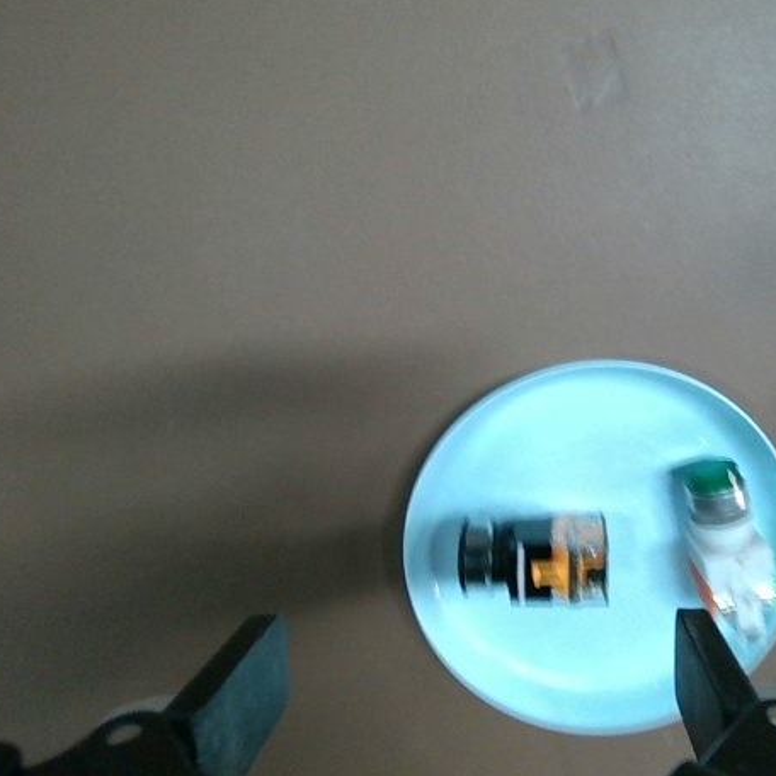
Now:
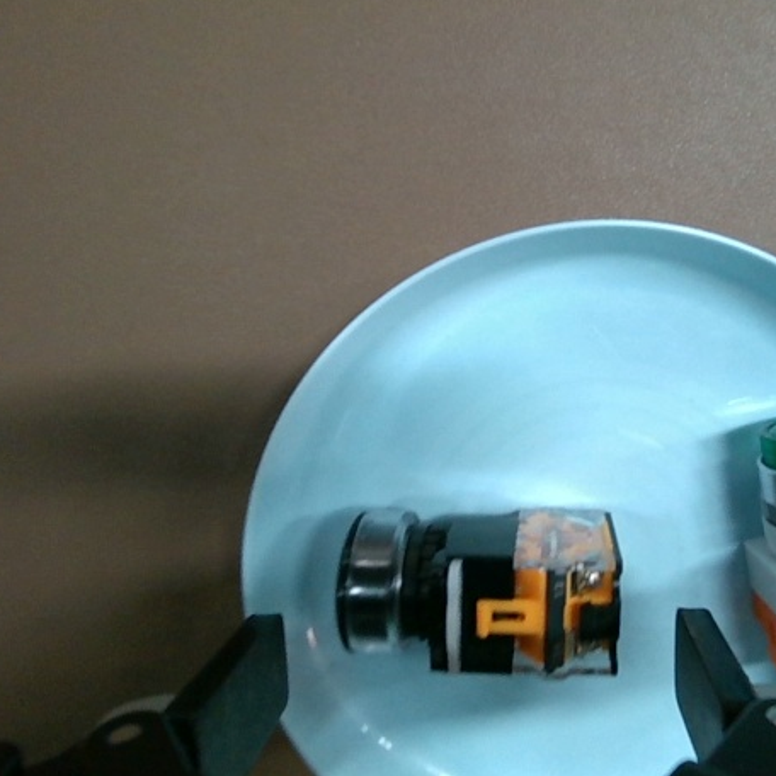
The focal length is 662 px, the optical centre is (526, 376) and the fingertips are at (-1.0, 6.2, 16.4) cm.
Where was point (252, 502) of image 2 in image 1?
[407, 518]
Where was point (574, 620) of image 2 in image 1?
[584, 577]
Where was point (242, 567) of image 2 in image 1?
[403, 548]
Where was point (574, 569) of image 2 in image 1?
[584, 551]
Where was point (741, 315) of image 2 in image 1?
[674, 402]
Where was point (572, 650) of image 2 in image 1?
[584, 594]
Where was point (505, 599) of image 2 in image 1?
[547, 567]
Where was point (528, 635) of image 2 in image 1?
[560, 586]
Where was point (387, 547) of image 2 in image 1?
[484, 539]
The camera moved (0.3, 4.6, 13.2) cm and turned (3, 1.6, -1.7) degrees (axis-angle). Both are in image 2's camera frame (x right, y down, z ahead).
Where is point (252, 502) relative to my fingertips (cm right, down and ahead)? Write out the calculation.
Same point in image 1: (407, 518)
Lens distortion: small
With the camera's turn undone = (407, 518) rotated by (-3, -1.6, 1.7) degrees = (381, 552)
Shift in x = 381 - 252 = 129 px
Pixels from centre = 381 - 526 = -145 px
Depth = (focal length × move right - pixels from centre × move ahead) / shift = (662 × 0.3 - (-145) × 13.2) / 129 = (198.6 - (-1914)) / 129 = 2112.6 / 129 = 16.4 cm
Right of the camera = (x - centre x) × depth / focal length = (252 - 526) × 16.4 / 662 = -6.8 cm
Down from the camera = (y - centre y) × depth / focal length = (502 - 376) × 16.4 / 662 = 3.1 cm
Offset = (right, down, depth) - fingertips = (-6.8, 3.1, 16.4) - (-1.0, 6.2, 16.4) = (-5.8, -3.1, 0.0) cm
Would closing now pinch that exact spot? no
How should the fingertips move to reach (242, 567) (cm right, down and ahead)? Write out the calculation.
Same point in image 1: (403, 548)
Lens distortion: small
With the camera's turn undone = (403, 548) rotated by (-3, -1.6, 1.7) degrees = (376, 583)
Shift in x = 376 - 242 = 134 px
Pixels from centre = 376 - 526 = -150 px
Depth = (focal length × move right - pixels from centre × move ahead) / shift = (662 × 0.3 - (-150) × 13.2) / 134 = (198.6 - (-1980)) / 134 = 2178.6 / 134 = 16.3 cm
Right of the camera = (x - centre x) × depth / focal length = (242 - 526) × 16.3 / 662 = -7.0 cm
Down from the camera = (y - centre y) × depth / focal length = (567 - 376) × 16.3 / 662 = 4.7 cm
Offset = (right, down, depth) - fingertips = (-7.0, 4.7, 16.3) - (-1.0, 6.2, 16.4) = (-6.0, -1.5, -0.1) cm
Would closing now pinch that exact spot? no
